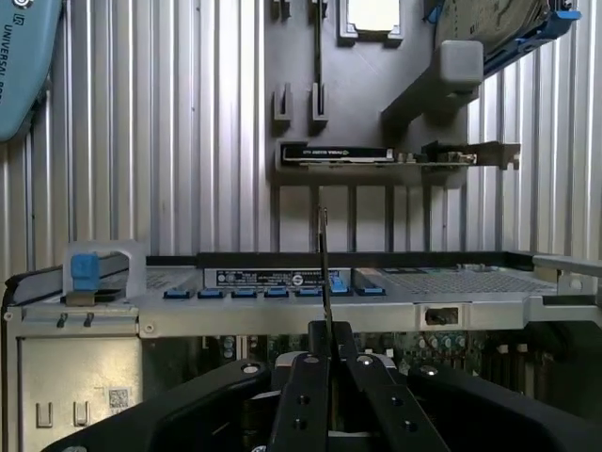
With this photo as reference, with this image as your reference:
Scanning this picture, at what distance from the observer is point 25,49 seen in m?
0.32

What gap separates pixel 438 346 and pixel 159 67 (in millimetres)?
397

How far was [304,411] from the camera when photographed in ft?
0.27

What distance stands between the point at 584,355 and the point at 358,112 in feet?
0.97

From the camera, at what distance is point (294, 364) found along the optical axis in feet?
0.36

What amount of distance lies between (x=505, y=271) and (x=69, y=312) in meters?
0.35

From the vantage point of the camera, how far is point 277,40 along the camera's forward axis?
14.46 inches

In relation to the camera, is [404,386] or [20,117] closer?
[404,386]

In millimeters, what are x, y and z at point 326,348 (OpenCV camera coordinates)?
(9, 39, 123)

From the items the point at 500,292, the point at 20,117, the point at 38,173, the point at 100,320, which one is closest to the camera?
the point at 100,320

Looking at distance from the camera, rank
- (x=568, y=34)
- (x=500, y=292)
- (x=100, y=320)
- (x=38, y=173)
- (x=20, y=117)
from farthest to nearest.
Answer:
(x=568, y=34) > (x=38, y=173) > (x=20, y=117) > (x=500, y=292) > (x=100, y=320)

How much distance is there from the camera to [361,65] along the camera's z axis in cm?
37.2

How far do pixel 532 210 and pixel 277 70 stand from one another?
311 millimetres

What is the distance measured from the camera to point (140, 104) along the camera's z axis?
1.202 ft

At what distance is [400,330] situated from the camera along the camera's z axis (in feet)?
0.71

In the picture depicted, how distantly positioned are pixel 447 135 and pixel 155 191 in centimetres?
30.4

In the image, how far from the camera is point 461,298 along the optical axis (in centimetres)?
22.7

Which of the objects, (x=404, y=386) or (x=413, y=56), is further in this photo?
(x=413, y=56)

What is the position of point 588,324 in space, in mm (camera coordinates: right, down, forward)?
(237, 77, 301)

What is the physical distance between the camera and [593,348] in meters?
0.30

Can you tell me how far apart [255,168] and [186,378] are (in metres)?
0.21

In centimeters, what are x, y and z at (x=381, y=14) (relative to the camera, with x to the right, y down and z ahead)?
(7.9, -21.0, 35.8)

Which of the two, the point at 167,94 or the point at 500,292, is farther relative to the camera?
the point at 167,94
